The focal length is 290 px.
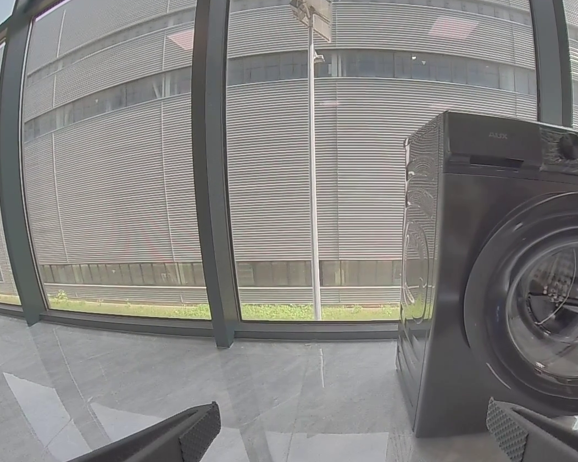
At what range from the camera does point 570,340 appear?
1.407ft

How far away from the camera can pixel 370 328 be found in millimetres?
1200

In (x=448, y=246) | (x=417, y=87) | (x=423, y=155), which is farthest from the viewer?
(x=417, y=87)

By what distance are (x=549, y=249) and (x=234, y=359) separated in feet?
3.787

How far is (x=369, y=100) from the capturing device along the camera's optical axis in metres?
1.096

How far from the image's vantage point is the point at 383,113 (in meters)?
1.094

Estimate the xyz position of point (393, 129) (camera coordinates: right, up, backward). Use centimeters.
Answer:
(41.2, 42.7, -109.5)

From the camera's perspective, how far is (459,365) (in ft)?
1.777

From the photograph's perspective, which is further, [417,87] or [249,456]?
[417,87]

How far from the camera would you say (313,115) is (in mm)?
1151

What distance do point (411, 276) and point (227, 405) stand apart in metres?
0.731

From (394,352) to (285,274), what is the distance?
58.7cm

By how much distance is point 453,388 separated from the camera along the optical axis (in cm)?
55.4

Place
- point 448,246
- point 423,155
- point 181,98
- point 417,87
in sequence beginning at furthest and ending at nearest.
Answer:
point 181,98 → point 417,87 → point 423,155 → point 448,246

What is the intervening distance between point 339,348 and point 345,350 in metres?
0.030

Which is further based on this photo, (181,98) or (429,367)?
(181,98)

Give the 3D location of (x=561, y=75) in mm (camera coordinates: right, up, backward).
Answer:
(1060, 691, -765)

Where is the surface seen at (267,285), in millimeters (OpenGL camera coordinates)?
(-104, -251, -1313)

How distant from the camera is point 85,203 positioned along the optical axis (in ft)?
4.661

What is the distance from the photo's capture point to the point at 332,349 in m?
1.143

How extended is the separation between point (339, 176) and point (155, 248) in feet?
3.090

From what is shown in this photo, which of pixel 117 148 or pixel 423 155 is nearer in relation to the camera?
pixel 423 155

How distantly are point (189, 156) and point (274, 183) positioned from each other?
40.4 centimetres
